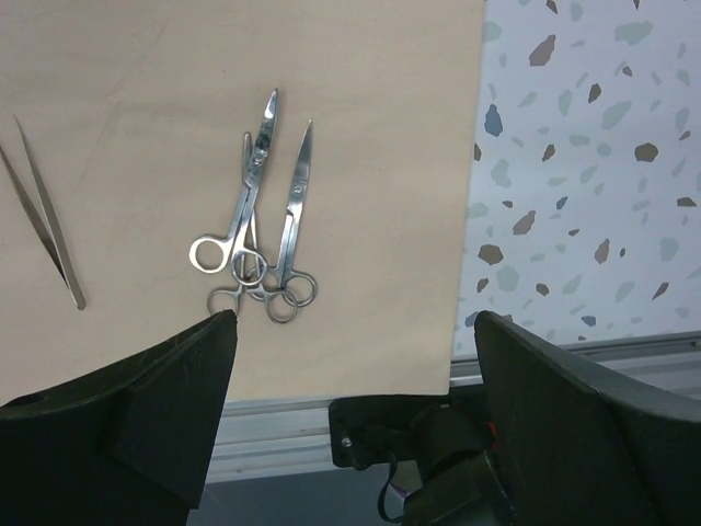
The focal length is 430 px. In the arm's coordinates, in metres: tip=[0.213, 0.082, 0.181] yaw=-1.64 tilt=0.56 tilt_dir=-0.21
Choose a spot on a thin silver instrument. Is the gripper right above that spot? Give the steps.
Thin silver instrument: at (49, 235)
Where the gripper would land: (336, 218)
Offset right in the picture: about -0.198 m
Offset up in the picture: about -0.008 m
Picture right, in the arm's axes = (cos(yaw), sin(yaw)) = (cos(-1.64), sin(-1.64)) = (-0.069, -0.998)
Picture up, in the arm's axes = (-sin(yaw), cos(yaw)) = (0.998, -0.069)
Move = offset right * picture right + offset up * picture up = -0.198 * (-0.069, -0.998) + (-0.008) * (0.998, -0.069) = (0.006, 0.198) m
New position = tip + move = (0.213, 0.082) + (0.006, 0.198) = (0.219, 0.280) m
Length of the move = sqrt(0.006^2 + 0.198^2) = 0.198 m
Lined up (within 0.02 m)? 0.198 >= 0.02, so no
